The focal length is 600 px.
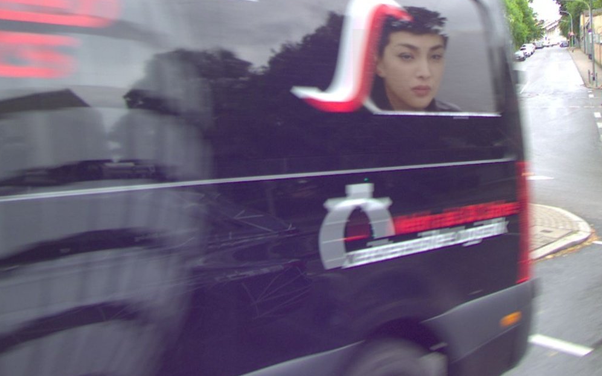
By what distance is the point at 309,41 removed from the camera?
2.11 m

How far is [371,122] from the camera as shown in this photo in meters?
2.24

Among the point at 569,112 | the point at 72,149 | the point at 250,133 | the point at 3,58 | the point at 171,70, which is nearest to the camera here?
the point at 3,58

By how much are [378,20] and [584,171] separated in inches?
596

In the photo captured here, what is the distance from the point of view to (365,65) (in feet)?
7.05

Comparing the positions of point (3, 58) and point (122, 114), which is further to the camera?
point (122, 114)

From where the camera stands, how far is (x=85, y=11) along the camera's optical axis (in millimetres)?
1510

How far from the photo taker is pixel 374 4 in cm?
230

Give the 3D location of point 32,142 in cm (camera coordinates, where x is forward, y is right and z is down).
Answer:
(144, -65, -11)

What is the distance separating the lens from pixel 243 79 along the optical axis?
189cm

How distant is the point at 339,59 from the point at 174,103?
2.33 ft

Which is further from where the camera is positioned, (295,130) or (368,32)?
(368,32)

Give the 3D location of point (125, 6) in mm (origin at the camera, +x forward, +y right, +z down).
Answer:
(1688, -507, -503)

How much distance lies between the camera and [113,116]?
1513 millimetres

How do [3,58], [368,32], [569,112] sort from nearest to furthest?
[3,58], [368,32], [569,112]

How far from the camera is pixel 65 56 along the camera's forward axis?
5.13ft

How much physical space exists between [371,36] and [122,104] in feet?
3.53

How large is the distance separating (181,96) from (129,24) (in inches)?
9.5

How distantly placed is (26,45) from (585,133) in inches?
938

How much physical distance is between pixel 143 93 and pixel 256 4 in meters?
0.51

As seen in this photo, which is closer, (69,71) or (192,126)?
(69,71)

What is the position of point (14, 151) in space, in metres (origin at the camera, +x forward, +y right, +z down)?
(1.44, -0.69, -0.09)

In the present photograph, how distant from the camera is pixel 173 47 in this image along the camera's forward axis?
1.72 m
